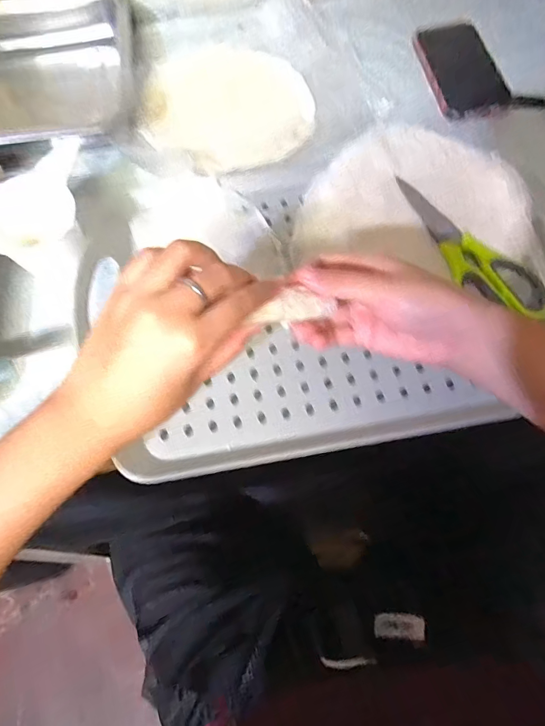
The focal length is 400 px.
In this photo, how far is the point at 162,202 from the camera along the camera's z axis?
0.421 m

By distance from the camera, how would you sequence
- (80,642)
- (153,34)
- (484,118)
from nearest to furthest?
(484,118)
(153,34)
(80,642)

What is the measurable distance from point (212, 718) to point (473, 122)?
0.705 metres

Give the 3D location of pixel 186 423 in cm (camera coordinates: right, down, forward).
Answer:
(-7.4, 5.2, 34.2)

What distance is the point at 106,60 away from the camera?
0.527 meters

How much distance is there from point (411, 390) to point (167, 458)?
0.216m

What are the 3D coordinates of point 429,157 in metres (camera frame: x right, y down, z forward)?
(0.169, -0.221, 0.429)

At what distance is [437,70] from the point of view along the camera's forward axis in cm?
49.8

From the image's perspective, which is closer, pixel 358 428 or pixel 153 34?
pixel 358 428

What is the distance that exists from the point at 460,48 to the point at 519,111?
0.396 ft

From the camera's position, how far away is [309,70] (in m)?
0.495

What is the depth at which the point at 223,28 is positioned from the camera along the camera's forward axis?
53.7cm

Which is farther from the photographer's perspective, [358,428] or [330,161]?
[330,161]

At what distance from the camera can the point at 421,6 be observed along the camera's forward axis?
0.549 m

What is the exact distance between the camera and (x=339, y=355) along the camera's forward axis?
0.363 m

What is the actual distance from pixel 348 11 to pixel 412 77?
0.467 ft

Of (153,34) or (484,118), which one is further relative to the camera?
(153,34)

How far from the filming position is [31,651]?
917 mm

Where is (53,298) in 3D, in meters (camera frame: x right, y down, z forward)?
(-0.224, -0.066, 0.408)

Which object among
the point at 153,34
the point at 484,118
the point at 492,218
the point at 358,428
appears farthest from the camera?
the point at 153,34

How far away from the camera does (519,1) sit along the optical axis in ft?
1.896

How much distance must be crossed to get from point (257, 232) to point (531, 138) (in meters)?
0.306

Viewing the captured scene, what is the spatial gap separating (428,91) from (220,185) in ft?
0.946
